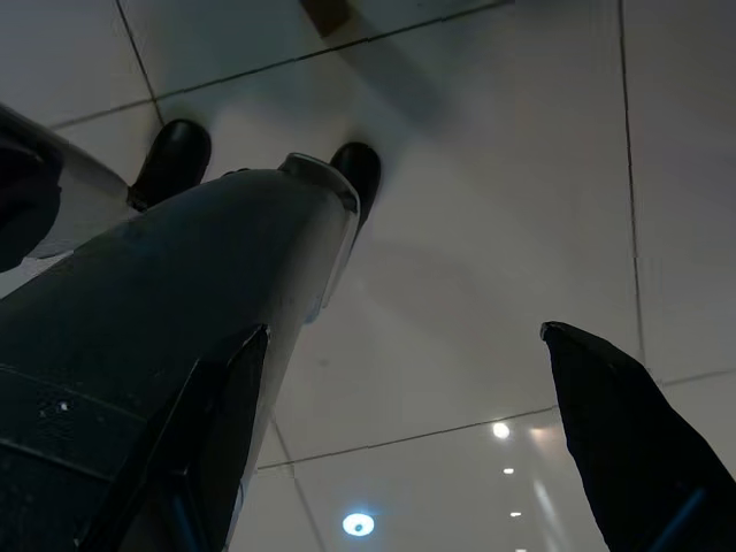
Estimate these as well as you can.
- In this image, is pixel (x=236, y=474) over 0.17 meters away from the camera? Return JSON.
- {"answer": false}
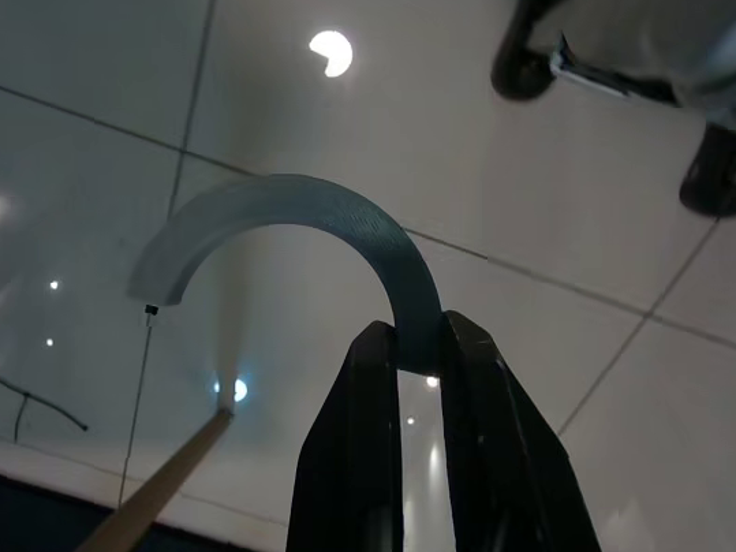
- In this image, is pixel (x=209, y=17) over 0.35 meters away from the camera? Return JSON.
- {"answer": true}
